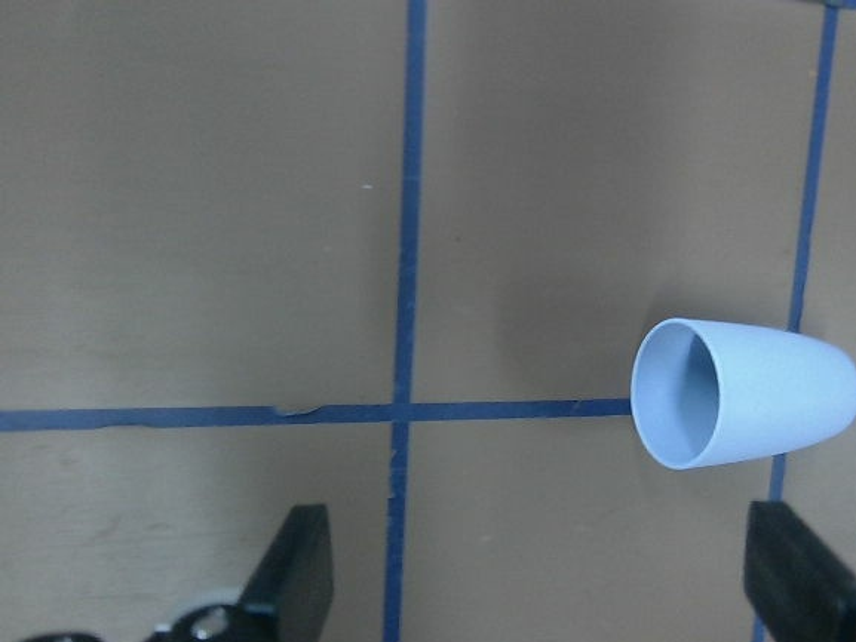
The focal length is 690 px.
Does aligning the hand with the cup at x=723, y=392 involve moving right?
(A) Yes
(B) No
(A) Yes

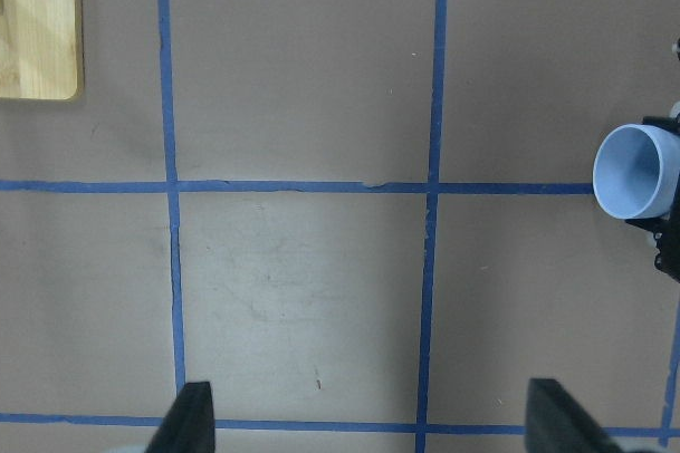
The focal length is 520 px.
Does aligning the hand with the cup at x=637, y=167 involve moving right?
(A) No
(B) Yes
(B) Yes

